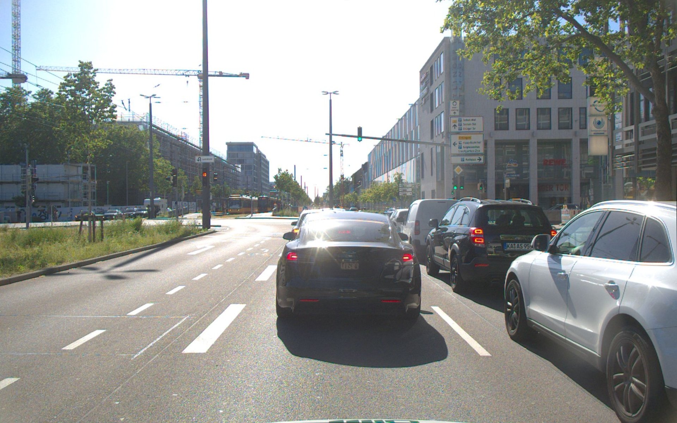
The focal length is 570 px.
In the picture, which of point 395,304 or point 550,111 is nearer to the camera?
point 395,304

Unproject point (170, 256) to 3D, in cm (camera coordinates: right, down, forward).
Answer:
(-521, 138, 1714)

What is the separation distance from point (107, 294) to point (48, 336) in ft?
10.9

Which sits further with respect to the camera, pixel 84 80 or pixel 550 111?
pixel 550 111

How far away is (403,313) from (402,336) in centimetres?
45

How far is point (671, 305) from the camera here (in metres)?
3.81

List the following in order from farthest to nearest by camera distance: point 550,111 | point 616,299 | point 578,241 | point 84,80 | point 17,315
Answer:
point 550,111 > point 84,80 > point 17,315 > point 578,241 > point 616,299

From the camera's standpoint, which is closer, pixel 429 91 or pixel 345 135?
pixel 345 135

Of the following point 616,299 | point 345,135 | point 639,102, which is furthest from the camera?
point 345,135

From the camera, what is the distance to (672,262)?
13.3 feet

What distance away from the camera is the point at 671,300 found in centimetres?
383

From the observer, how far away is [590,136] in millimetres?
31171

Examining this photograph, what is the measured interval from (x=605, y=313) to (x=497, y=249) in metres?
5.20

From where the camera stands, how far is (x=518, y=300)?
6.89m

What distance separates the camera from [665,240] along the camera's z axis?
4261 mm

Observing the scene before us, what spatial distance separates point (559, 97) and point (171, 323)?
229 feet

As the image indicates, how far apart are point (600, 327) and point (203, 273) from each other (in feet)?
32.6

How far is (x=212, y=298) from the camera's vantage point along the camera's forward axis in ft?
31.6

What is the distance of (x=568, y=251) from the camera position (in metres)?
5.97

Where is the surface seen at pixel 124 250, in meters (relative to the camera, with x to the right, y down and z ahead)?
(-6.68, 1.24, 17.32)

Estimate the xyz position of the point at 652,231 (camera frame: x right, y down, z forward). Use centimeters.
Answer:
(237, 17, 439)

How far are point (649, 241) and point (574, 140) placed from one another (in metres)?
69.9

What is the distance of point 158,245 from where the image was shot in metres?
20.2
